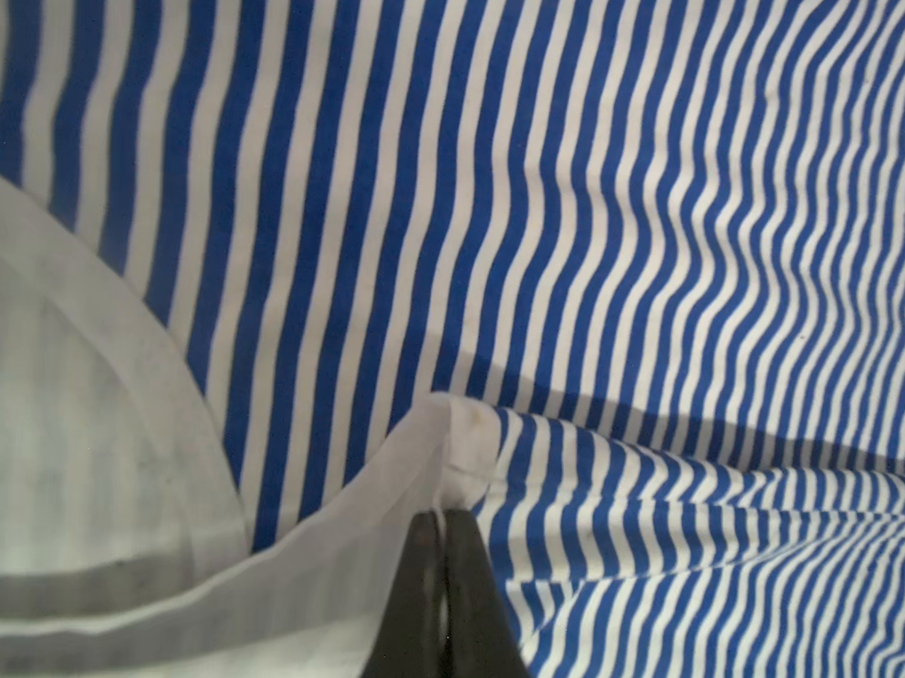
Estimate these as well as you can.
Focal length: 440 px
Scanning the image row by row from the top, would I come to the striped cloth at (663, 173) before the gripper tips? Yep.
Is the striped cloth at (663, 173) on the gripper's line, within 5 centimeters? nope
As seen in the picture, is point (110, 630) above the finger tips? Nope.
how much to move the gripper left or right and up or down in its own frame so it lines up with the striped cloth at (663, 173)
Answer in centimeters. Shift 6.2 centimeters right and 5.9 centimeters up.
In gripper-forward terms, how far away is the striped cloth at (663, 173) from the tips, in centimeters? I'd say 6.2 centimeters.
